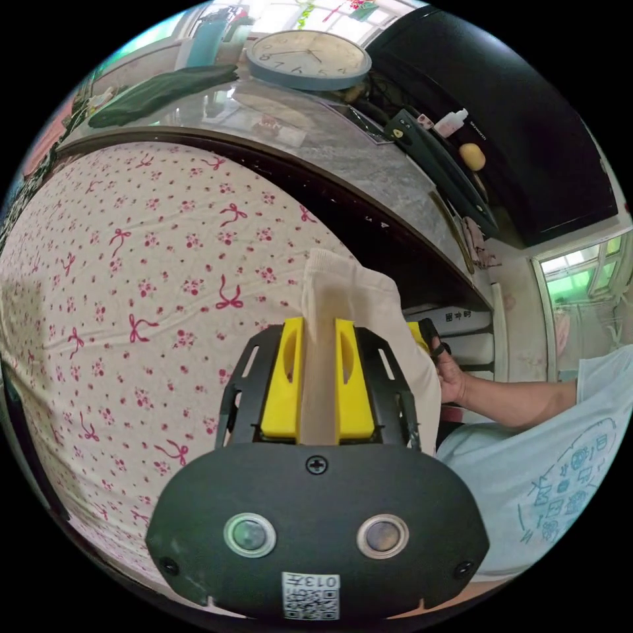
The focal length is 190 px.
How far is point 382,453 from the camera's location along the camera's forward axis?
0.048m
